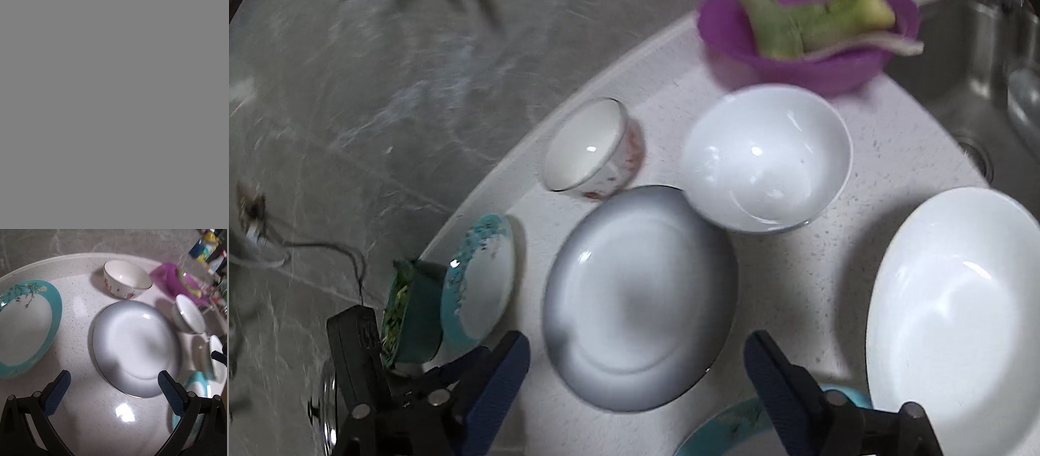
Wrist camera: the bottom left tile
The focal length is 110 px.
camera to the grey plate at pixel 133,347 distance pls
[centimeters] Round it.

About 24 centimetres

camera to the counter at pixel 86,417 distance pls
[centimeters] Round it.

About 16 centimetres

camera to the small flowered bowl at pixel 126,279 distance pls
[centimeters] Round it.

About 31 centimetres

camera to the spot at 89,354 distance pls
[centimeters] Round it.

About 20 centimetres

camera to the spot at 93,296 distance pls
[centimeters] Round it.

About 26 centimetres

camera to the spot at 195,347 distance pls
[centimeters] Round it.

About 30 centimetres

